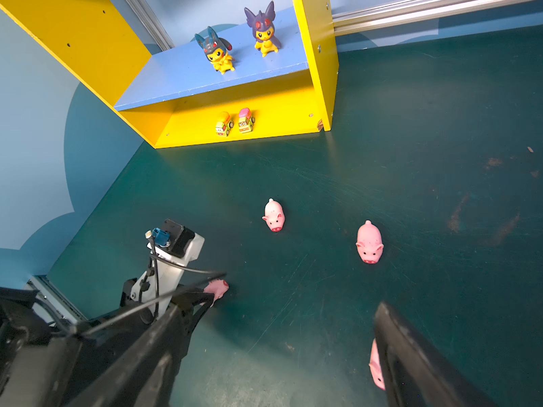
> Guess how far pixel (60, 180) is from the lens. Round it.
57cm
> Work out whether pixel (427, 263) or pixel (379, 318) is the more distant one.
pixel (427, 263)
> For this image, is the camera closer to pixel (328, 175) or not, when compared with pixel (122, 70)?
yes
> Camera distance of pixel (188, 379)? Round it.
34cm
